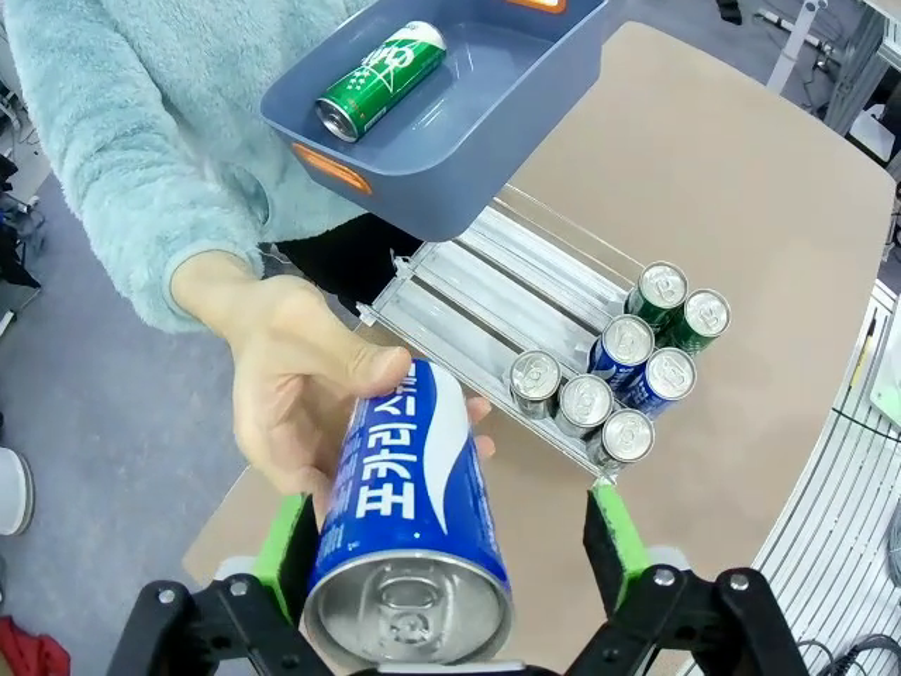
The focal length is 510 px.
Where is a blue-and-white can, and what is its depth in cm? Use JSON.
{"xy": [624, 345], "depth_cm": 47.0}
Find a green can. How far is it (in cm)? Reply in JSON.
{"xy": [368, 92], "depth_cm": 39.3}
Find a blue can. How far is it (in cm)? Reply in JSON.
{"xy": [665, 383], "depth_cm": 45.4}
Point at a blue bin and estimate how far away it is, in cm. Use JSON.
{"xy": [517, 106], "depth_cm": 33.1}
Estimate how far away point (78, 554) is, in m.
1.471
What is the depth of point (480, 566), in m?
0.108
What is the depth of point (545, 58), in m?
0.323
